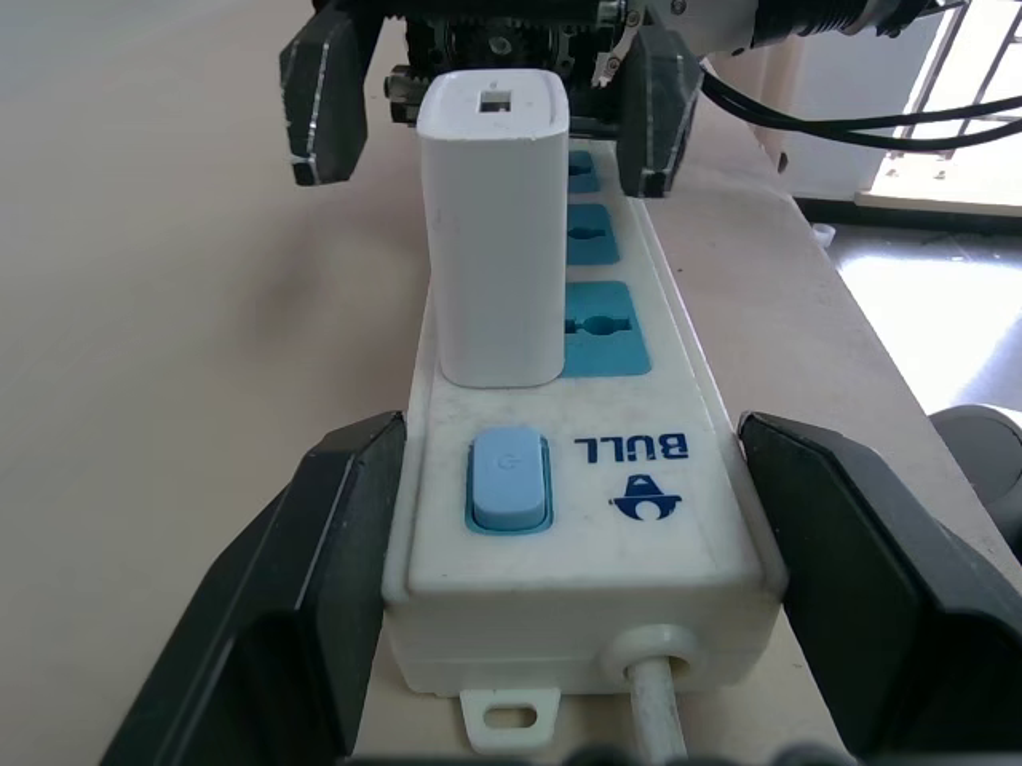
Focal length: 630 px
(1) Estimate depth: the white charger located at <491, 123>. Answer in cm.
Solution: 9.4
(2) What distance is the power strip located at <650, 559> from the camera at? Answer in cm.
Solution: 8.8
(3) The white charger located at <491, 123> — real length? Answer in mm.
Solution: 56
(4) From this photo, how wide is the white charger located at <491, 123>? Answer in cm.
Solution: 2.2
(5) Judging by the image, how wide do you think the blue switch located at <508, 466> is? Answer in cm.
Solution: 1.2
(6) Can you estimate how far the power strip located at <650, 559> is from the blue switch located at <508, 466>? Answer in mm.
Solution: 25
